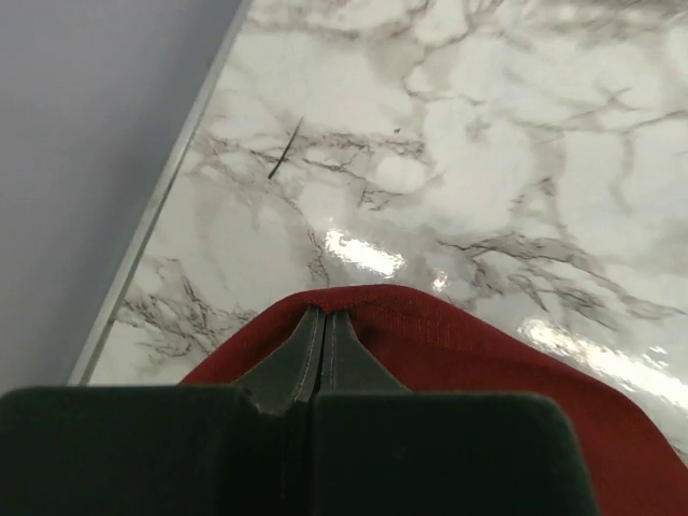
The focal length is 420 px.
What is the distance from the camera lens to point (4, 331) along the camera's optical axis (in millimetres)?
286

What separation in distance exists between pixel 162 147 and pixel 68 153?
2.82 inches

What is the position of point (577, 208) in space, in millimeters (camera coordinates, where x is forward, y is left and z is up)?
(275, -152, 36)

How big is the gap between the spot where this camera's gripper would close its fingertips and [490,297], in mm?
168

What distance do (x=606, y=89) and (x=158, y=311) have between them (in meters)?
0.352

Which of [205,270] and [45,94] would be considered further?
[205,270]

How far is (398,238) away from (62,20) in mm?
235

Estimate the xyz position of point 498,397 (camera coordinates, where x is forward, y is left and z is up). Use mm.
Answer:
(34, -12, -11)

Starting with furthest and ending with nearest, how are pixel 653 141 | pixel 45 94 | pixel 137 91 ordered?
pixel 137 91 > pixel 653 141 > pixel 45 94

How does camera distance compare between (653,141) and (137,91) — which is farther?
(137,91)

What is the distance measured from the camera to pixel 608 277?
0.271 meters

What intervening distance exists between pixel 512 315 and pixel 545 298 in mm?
24

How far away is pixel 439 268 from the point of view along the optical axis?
11.32 inches

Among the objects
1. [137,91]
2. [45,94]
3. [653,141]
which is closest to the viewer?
[45,94]

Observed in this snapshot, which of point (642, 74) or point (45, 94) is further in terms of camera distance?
point (642, 74)

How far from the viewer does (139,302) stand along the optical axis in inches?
12.65

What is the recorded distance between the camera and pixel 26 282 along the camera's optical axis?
0.284m

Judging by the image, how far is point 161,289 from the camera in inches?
12.55

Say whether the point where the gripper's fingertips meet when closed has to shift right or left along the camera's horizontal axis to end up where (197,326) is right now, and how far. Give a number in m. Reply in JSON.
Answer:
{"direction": "left", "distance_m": 0.105}

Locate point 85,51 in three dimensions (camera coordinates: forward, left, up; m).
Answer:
(0.251, 0.158, 0.128)

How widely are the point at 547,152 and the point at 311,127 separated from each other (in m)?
0.164

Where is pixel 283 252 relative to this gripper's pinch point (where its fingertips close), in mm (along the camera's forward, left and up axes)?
(156, 40, 27)

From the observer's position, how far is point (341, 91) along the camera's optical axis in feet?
0.991

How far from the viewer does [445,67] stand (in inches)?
11.46

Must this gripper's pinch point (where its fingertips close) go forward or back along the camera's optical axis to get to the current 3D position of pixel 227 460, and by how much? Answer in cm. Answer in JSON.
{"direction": "back", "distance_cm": 11.2}

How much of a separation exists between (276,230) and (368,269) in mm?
72

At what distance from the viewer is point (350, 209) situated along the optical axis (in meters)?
0.298
